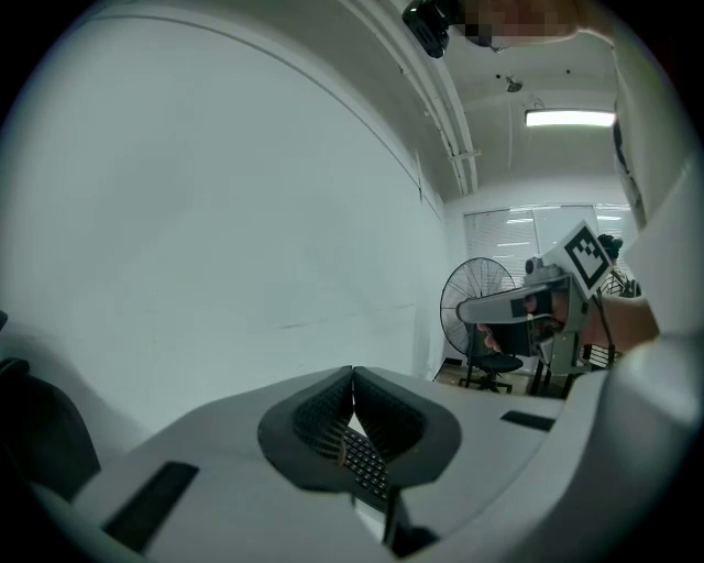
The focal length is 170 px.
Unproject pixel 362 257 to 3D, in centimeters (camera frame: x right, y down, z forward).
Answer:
(4.6, -9.9, 66.9)

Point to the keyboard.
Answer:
[363, 463]

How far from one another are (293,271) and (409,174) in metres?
1.253

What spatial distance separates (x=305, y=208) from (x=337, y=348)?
1.537ft

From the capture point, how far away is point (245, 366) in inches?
12.85

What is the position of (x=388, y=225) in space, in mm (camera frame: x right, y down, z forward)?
(199, -299, 842)

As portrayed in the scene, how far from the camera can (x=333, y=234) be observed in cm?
54.8

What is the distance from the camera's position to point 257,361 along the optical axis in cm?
35.1

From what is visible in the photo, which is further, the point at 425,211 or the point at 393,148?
the point at 425,211

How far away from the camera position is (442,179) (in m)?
2.091

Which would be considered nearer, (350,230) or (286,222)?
(286,222)

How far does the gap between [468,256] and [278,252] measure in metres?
2.470

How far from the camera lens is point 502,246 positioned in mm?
1775

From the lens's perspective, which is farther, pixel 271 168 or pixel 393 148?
pixel 393 148

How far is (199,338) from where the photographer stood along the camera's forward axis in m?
0.255

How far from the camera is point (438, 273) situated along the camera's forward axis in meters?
1.642

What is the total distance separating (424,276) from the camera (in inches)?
49.75

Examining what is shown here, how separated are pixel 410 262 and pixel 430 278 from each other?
49.3 cm
